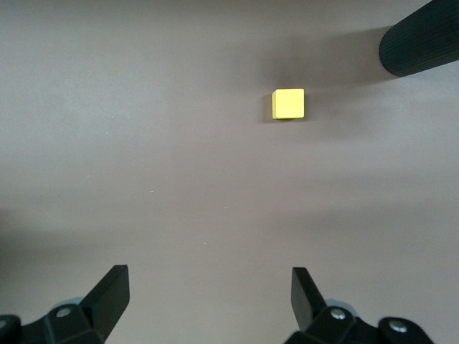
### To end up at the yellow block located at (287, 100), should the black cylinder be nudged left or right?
left

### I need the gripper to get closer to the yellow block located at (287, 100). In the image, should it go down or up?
up

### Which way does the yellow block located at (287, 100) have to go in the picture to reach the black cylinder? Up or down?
up

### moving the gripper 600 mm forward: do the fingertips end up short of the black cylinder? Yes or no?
no

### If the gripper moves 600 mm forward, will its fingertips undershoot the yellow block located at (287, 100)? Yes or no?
no

